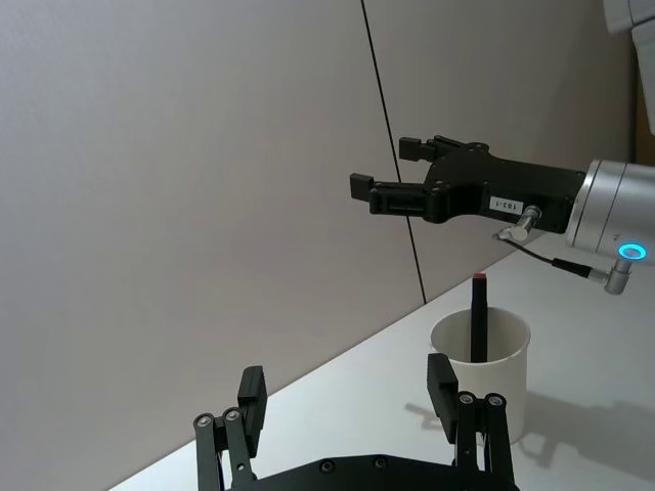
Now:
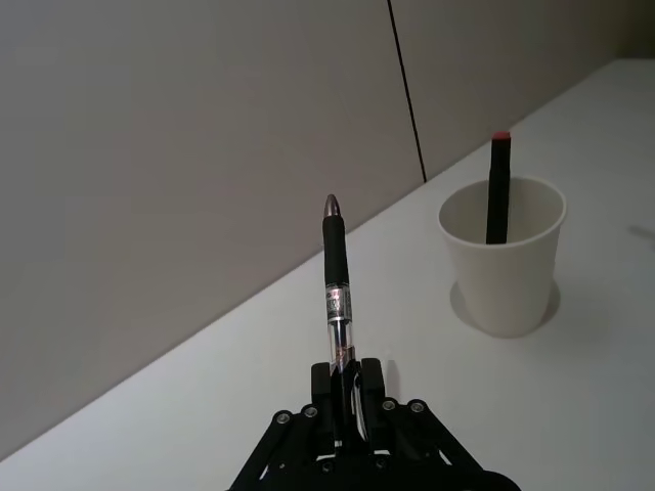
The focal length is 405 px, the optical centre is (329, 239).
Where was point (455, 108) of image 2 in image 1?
[450, 245]
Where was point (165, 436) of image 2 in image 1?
out of view
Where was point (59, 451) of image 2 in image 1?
out of view
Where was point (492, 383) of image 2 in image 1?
out of view
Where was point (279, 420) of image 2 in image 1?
on the gripper
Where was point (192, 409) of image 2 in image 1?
out of view
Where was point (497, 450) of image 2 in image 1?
out of view
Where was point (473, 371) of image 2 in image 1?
out of view
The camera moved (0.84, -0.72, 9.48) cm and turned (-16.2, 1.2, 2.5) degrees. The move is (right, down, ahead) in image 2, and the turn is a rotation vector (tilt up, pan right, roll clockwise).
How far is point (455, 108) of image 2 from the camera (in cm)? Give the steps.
Match in image 1: (450, 245)
Lens distortion: small
With the camera's turn undone = (450, 245) rotated by (16.2, -1.2, -2.5) degrees = (443, 123)
Parallax in y = 123 − 108 = 15 px
Pixels from centre = 123 − 239 = -116 px
Depth = (focal length × move down − pixels from centre × move ahead) / parallax = (405 × (-0.72) − (-116) × 9.48) / 15 = (-291.6 − (-1099.68)) / 15 = 808.08 / 15 = 53.9 cm
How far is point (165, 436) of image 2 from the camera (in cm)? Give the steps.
Match in image 1: out of view, so can't triangulate
Depth ≈ 32.4 cm
